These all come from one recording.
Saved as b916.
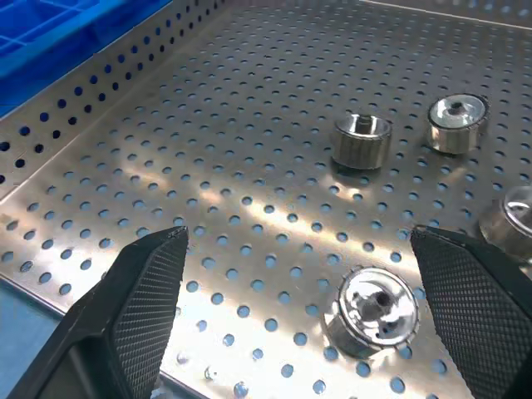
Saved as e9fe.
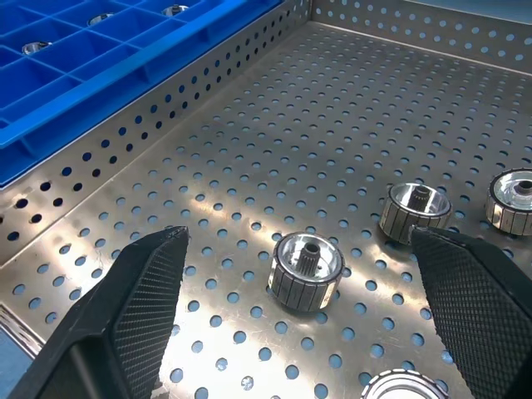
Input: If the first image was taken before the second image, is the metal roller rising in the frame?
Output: No.
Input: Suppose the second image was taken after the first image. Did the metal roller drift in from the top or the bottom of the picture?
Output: The top.
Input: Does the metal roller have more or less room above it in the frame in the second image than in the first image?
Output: More.
